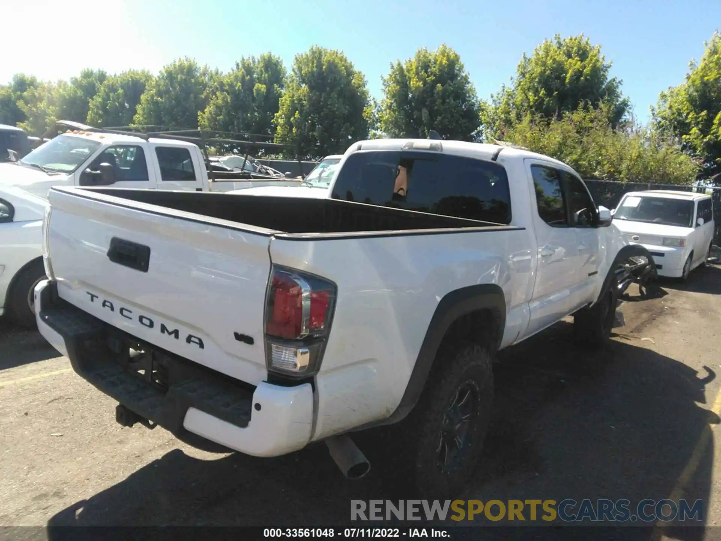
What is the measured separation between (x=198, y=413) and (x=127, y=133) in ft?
24.6

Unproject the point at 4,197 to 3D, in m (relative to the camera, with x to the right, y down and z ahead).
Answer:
(-3.42, -0.70, 5.34)

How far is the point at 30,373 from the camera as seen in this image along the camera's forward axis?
455 centimetres

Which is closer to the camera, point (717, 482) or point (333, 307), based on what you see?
point (333, 307)

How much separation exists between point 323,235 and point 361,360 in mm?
568

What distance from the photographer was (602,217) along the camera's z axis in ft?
17.0

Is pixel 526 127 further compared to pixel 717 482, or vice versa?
pixel 526 127

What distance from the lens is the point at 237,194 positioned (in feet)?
14.0

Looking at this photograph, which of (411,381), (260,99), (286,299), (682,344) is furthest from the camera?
(260,99)

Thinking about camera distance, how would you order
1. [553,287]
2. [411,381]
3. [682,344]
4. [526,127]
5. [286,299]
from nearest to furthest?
[286,299] → [411,381] → [553,287] → [682,344] → [526,127]

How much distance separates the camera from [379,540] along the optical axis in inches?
112

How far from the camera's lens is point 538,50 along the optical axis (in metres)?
27.3

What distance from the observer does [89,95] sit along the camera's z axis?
50.8 metres

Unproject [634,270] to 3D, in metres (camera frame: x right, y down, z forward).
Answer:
(3.43, 0.00, 6.95)

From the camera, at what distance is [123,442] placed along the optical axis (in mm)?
3568

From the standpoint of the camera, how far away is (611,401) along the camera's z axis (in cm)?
480

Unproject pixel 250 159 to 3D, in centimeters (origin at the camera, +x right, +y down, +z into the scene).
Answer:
(-392, -396, 1984)

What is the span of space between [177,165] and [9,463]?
20.9 ft

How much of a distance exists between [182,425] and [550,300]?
310 cm

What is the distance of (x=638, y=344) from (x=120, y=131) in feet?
28.1

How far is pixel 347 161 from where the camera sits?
4844 mm

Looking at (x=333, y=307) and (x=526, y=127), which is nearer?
(x=333, y=307)

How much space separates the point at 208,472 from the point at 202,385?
3.65 ft
